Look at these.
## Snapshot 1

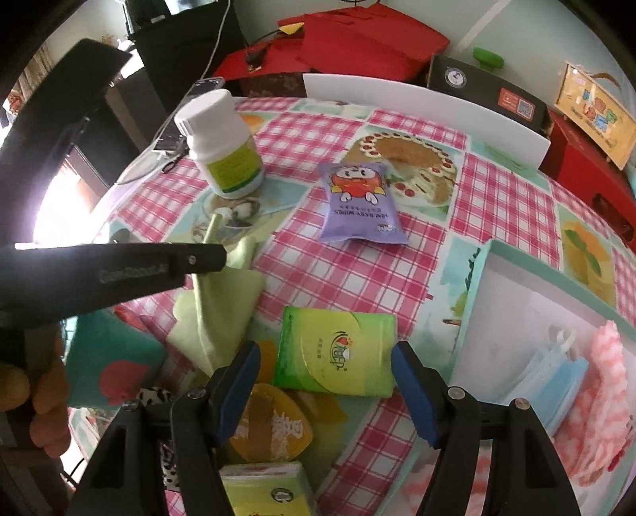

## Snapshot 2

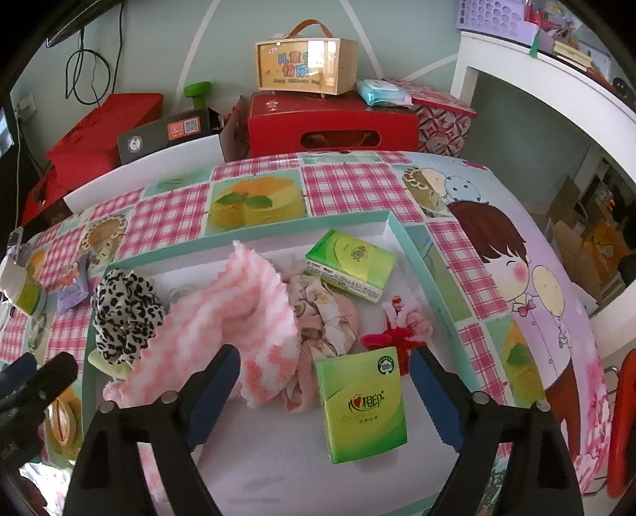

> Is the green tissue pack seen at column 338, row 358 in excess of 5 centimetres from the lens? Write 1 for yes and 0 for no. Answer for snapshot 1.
1
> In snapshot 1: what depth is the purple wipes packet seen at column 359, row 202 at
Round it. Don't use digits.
Eighteen centimetres
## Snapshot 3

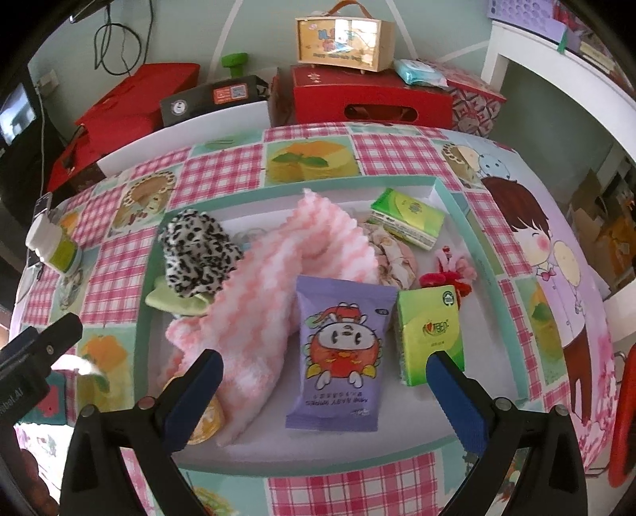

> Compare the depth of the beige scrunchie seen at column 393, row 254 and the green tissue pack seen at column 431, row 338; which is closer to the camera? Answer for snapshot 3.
The green tissue pack
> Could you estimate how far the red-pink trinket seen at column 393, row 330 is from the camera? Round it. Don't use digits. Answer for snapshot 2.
Sixteen centimetres
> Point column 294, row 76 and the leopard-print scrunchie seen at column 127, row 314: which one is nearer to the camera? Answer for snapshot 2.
The leopard-print scrunchie seen at column 127, row 314
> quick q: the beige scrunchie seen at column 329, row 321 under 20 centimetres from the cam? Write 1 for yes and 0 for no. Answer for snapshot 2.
1
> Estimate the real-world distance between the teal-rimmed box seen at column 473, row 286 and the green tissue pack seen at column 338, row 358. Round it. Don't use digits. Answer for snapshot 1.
Nine centimetres
